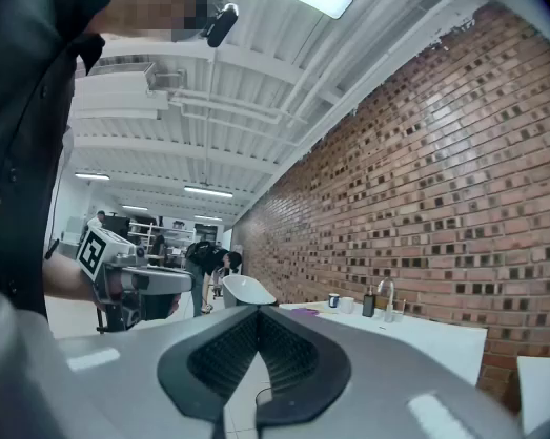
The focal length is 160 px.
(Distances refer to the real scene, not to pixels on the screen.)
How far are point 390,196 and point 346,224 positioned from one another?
405 mm

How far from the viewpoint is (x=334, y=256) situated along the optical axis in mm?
1287

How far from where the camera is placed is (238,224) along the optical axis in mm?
4580

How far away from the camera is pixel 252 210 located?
12.664 ft

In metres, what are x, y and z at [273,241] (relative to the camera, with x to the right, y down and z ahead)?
(-0.014, 0.336, 2.468)

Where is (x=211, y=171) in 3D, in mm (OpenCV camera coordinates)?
(-1359, -1062, 3251)

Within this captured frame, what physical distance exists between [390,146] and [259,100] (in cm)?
151.6

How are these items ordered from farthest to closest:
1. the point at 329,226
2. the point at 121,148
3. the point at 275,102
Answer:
the point at 121,148, the point at 275,102, the point at 329,226

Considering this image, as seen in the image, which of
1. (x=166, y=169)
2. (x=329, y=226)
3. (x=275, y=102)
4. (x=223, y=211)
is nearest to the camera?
(x=329, y=226)

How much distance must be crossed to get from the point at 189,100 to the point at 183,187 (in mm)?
2717

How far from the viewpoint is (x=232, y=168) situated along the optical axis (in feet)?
10.340

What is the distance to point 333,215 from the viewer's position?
1.387m

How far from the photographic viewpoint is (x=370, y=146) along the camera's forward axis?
3.567ft

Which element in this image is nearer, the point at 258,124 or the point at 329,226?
the point at 329,226

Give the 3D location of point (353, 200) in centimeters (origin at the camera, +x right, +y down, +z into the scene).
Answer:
(62.0, -15.6, 120.0)

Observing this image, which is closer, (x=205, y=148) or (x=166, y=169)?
(x=205, y=148)

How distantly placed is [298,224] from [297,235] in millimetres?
140

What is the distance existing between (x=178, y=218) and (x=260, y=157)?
304.0cm

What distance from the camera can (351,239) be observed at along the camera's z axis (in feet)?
3.802

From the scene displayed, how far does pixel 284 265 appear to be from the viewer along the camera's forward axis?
2045mm

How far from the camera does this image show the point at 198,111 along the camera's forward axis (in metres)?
1.580

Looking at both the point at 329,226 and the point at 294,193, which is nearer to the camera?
the point at 329,226

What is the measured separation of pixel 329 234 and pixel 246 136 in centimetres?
190.5
